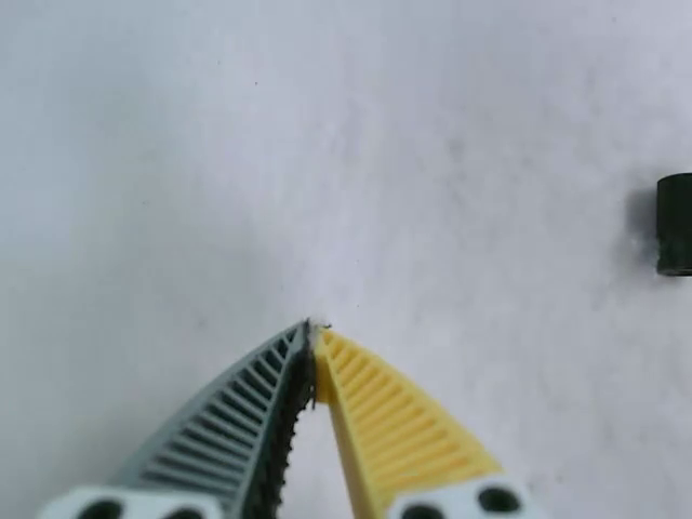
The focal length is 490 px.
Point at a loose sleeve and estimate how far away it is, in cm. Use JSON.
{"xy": [673, 226], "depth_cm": 16.5}
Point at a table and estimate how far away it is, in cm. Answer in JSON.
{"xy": [217, 162], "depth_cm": 19.8}
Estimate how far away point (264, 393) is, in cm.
10.8
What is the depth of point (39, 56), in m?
0.215
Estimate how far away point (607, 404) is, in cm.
17.0
